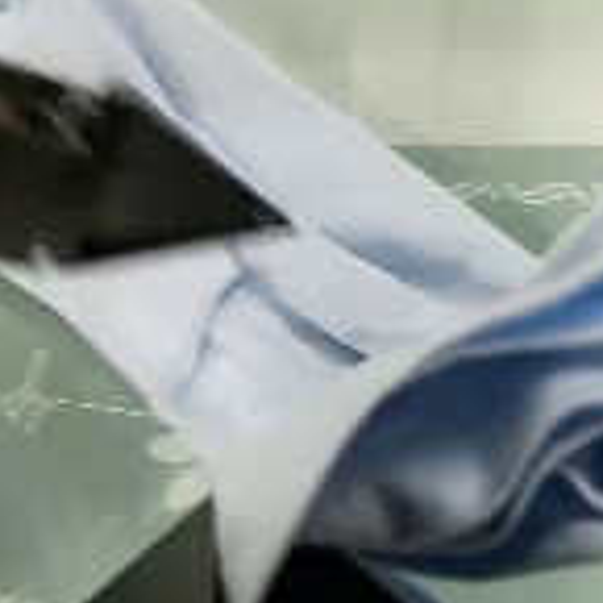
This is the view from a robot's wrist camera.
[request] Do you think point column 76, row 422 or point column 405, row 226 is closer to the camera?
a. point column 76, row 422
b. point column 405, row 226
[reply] b
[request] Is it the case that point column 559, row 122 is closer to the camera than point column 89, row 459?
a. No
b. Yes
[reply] b
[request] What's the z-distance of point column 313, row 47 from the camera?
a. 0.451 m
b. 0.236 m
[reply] a
